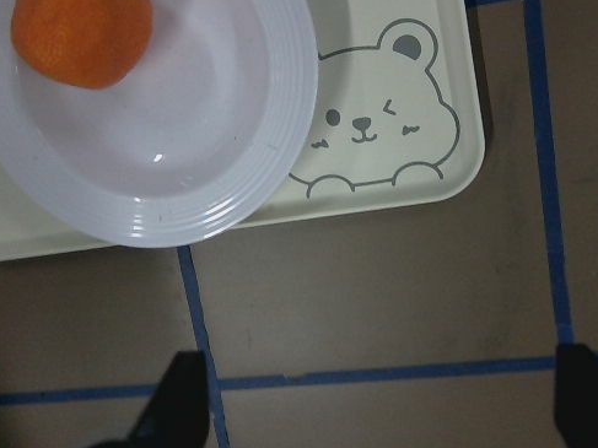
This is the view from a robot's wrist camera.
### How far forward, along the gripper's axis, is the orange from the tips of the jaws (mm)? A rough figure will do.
159

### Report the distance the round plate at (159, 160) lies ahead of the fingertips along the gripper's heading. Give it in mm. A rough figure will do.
224

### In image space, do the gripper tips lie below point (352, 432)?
no

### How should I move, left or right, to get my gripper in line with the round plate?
left

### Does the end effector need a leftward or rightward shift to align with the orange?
left

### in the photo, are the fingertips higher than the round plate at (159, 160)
no

